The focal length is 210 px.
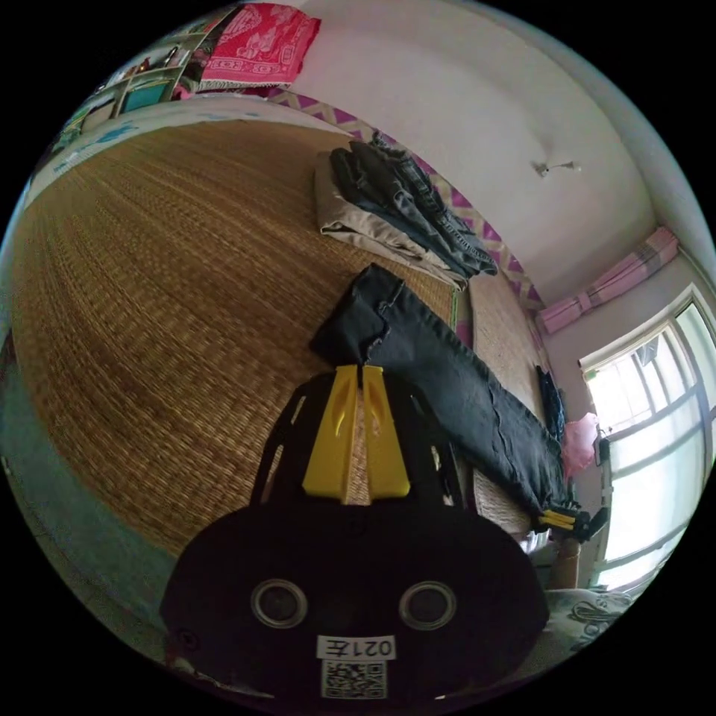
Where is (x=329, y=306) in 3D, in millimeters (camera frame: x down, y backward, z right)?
(-70, -248, -38)

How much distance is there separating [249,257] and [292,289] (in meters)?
0.069

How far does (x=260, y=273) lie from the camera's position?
0.694ft

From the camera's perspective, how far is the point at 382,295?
0.287 m

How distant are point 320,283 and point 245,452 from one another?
0.209 m

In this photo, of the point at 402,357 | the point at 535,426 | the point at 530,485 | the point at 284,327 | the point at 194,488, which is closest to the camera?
the point at 194,488

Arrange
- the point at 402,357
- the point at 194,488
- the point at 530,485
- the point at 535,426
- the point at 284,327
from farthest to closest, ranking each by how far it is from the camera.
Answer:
the point at 535,426
the point at 530,485
the point at 402,357
the point at 284,327
the point at 194,488

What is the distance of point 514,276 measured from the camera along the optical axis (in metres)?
1.870

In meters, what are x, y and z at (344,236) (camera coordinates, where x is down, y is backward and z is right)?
(-0.205, -0.301, -0.026)

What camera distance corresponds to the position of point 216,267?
18.3cm

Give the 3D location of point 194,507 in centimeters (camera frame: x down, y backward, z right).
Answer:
(10.4, -10.1, -12.1)

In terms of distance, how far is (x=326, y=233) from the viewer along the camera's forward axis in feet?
0.918

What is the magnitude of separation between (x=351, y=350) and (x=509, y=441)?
0.457 meters

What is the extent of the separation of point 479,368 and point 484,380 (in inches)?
1.26

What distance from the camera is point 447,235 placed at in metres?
0.376

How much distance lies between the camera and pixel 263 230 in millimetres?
238

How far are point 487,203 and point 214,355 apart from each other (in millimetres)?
2392

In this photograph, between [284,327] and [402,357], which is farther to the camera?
[402,357]

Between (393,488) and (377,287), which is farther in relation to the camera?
(377,287)

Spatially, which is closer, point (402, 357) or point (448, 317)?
point (402, 357)

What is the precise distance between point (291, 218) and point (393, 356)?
0.268 m

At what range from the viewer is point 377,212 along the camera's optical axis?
31.3 cm

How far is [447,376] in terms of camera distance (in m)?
0.323
